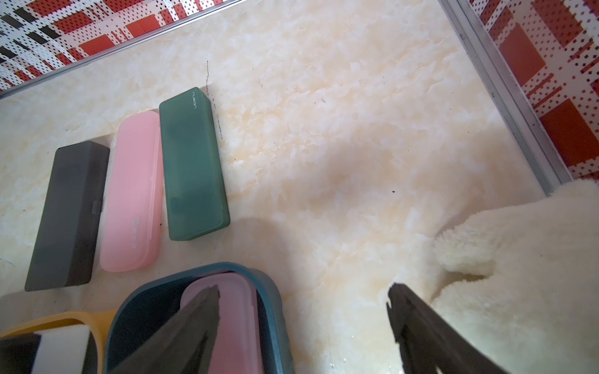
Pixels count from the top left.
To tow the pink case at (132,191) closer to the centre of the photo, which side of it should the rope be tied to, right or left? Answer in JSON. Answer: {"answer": "right"}
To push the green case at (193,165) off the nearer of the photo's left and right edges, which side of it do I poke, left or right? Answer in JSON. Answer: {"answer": "right"}
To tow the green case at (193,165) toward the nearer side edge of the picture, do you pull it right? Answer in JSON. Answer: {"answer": "no"}
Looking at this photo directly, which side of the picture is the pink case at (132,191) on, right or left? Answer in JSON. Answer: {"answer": "left"}
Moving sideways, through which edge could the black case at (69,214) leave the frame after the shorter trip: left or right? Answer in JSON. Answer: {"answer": "left"}
